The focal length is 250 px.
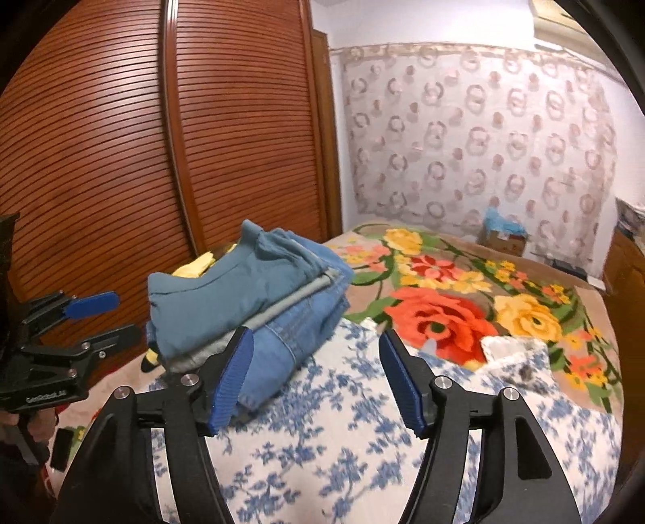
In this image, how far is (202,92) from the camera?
61.4 cm

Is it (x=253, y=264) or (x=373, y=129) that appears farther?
(x=373, y=129)

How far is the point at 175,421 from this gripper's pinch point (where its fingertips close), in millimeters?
86

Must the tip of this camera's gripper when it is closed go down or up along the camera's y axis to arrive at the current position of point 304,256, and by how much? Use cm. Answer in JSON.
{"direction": "up", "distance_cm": 5.0}

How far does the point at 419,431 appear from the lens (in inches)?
2.44

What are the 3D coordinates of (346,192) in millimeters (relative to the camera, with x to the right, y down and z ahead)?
(287, -696, 2244)

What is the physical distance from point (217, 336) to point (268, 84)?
3.254ft

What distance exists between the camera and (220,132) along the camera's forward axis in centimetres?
72.4

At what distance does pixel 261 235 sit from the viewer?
1.093 feet

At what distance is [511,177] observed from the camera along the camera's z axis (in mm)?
1266

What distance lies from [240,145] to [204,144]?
0.478 feet

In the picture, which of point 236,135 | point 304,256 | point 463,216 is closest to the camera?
point 304,256

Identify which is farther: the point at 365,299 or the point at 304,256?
the point at 365,299

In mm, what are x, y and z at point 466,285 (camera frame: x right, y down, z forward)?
(601, 74, 856)

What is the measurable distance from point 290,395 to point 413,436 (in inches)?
6.00

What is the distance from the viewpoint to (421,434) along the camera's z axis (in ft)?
0.20

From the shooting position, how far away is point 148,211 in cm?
64.4

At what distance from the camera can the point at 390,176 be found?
1.90 metres

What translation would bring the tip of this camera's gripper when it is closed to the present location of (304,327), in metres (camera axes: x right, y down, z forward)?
(-0.012, 0.028, 0.132)

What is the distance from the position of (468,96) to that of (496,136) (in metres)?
0.35

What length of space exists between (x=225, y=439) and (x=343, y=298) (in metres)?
0.26

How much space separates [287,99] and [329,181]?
512 millimetres

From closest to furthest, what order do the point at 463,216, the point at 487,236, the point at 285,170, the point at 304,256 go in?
the point at 304,256
the point at 285,170
the point at 487,236
the point at 463,216

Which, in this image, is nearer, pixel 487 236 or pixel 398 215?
pixel 487 236

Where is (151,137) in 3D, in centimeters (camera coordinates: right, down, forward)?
(-51.0, -40.3, 57.3)

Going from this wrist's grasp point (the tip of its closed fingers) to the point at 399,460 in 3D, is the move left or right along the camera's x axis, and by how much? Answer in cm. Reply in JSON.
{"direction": "right", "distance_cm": 8.4}

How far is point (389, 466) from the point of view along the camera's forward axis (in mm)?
181
